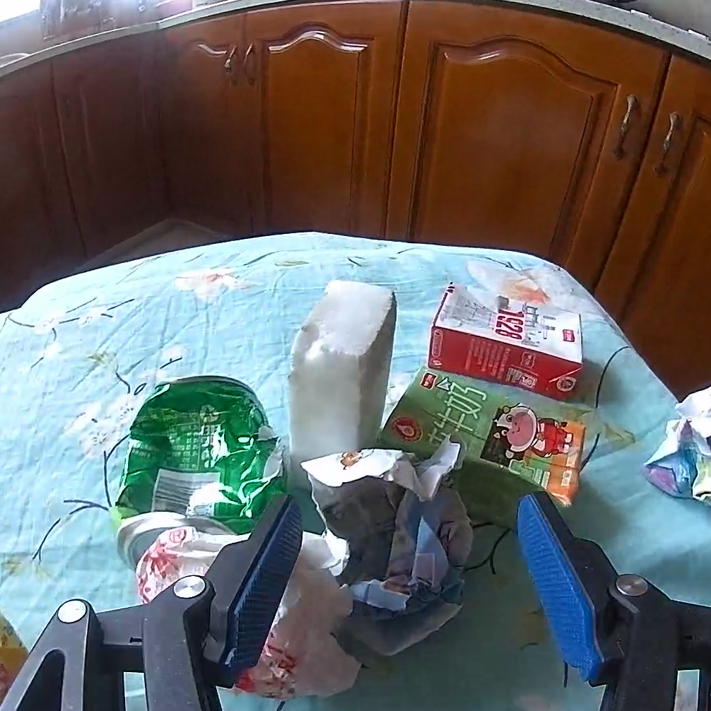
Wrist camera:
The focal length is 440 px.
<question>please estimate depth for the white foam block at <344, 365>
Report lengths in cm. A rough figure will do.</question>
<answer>Approximately 13 cm</answer>
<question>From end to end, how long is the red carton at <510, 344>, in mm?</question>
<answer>Approximately 84 mm</answer>
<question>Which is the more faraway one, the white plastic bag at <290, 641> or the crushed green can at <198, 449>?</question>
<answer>The crushed green can</answer>
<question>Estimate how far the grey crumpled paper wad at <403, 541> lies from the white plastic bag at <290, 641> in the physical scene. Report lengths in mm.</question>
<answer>Approximately 48 mm</answer>
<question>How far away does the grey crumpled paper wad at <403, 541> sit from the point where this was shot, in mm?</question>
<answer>Approximately 133 mm</answer>
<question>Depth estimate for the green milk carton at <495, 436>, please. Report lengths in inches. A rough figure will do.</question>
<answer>Approximately 7 in</answer>
